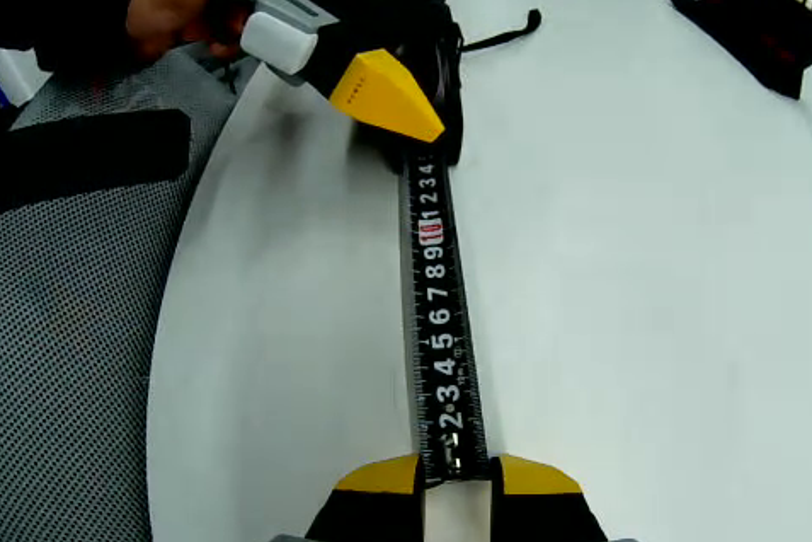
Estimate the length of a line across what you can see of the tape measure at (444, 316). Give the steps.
True size ≈ 2.2 cm
Opposite edges: (405, 322), (466, 314)
Size in the image = √((466 − 405)² + (322 − 314)²) = 62 px
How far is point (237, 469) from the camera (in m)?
0.125
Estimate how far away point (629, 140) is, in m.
0.197
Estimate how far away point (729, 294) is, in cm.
15.0
